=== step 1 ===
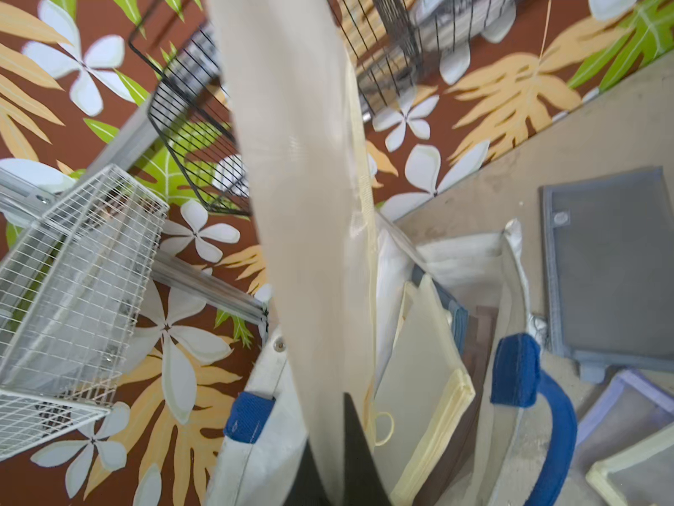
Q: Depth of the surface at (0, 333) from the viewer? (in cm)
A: ~30.9 centimeters
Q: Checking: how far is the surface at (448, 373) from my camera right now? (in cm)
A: ~18.0 centimeters
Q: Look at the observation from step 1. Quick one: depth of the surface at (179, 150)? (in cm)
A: ~39.5 centimeters
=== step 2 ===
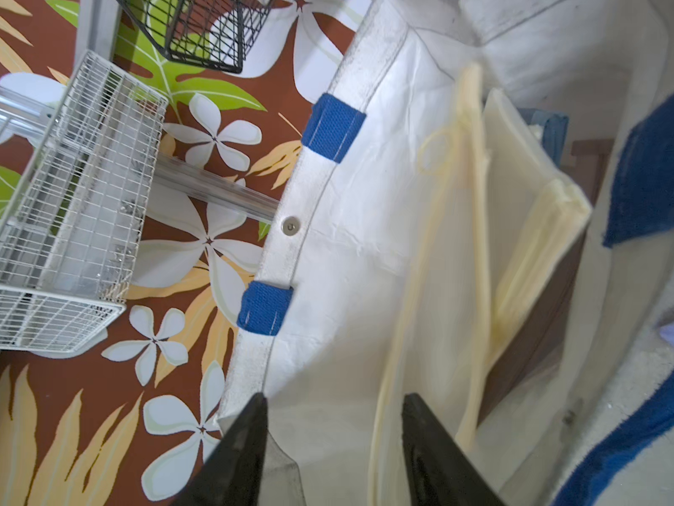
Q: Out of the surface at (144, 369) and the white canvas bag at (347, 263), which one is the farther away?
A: the surface at (144, 369)
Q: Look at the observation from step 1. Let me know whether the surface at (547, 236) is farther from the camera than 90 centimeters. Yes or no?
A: no
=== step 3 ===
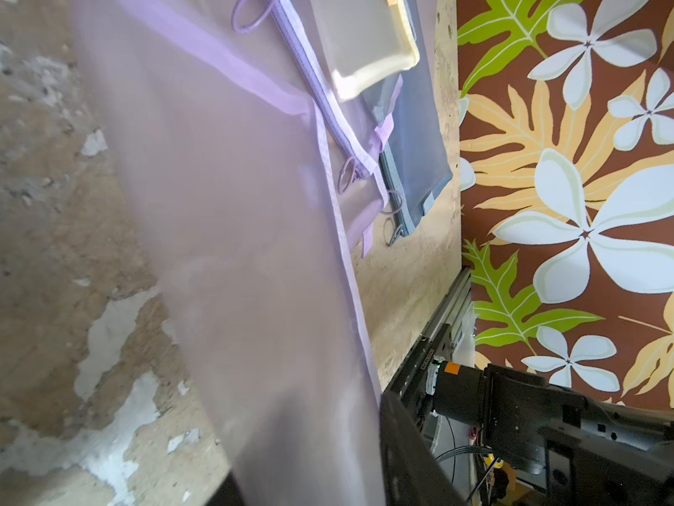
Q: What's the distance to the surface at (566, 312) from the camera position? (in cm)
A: ~53.5 centimeters
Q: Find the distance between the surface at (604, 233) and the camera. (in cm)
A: ~47.7 centimeters
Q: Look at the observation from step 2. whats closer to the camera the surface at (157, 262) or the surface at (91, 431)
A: the surface at (91, 431)
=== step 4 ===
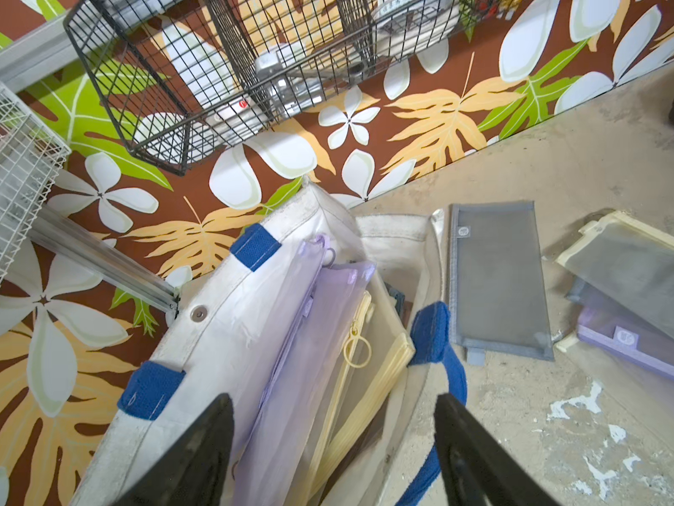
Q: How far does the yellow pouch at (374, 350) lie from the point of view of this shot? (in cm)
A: ~22.2 centimeters
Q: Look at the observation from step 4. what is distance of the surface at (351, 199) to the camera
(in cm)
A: ~58.0 centimeters
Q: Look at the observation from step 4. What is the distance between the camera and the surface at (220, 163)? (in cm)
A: ~45.2 centimeters
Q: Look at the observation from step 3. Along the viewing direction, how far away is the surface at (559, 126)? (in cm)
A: ~47.5 centimeters
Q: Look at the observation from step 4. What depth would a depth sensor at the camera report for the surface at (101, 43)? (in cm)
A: ~28.8 centimeters
